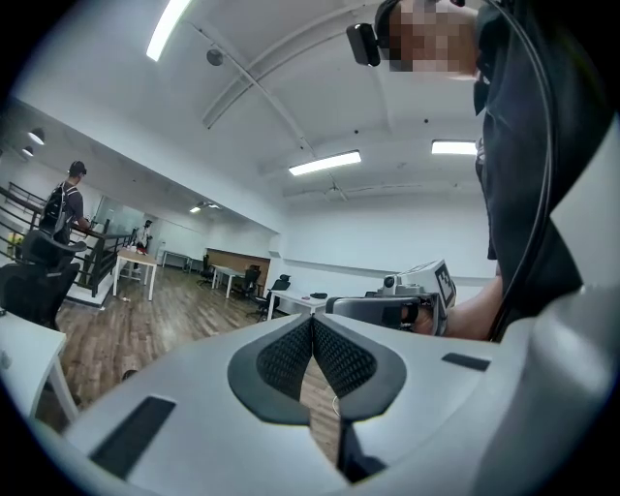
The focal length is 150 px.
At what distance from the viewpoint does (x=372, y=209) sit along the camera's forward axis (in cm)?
311.6

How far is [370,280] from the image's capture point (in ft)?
9.444

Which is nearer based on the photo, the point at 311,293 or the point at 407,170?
the point at 407,170

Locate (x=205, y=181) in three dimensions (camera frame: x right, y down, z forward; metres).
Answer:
(-1.848, -1.123, 2.167)

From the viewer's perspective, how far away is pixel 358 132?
1.920m

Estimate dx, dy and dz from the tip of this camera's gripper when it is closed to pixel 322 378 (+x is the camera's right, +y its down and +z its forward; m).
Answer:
(0.133, 1.482, 1.220)

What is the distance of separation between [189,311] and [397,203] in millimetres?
4783

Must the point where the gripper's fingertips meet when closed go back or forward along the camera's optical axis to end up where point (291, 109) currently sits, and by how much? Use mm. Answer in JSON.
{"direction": "forward", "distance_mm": 1614}

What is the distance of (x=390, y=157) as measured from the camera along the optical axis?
220.2 centimetres

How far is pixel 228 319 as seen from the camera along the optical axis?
246.0 cm

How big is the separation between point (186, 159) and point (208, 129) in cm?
75.2

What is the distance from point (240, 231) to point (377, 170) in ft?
16.021

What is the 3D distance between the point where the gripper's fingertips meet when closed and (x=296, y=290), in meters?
3.680

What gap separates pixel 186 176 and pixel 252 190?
1.431 m

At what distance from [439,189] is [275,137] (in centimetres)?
340.1

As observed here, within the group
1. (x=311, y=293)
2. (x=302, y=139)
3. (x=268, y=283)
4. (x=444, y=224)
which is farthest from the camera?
(x=268, y=283)

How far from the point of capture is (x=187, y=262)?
17.215 ft

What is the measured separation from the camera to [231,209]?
2.682 metres

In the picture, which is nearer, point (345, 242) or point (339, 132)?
point (339, 132)

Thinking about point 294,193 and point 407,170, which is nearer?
point 407,170

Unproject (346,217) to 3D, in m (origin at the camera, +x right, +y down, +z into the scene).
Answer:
(0.862, -0.644, 3.370)

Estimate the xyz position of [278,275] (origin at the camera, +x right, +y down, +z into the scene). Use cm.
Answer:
(-87.3, 86.5, 398.1)

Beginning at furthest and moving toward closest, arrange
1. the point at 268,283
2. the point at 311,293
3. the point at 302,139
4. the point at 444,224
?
1. the point at 268,283
2. the point at 311,293
3. the point at 444,224
4. the point at 302,139

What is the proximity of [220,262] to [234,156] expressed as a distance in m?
4.497

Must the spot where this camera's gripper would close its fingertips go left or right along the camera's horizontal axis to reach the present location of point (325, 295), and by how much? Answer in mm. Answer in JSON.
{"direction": "right", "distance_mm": 327}

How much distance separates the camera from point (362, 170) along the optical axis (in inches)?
106.34

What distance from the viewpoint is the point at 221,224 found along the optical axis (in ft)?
19.110
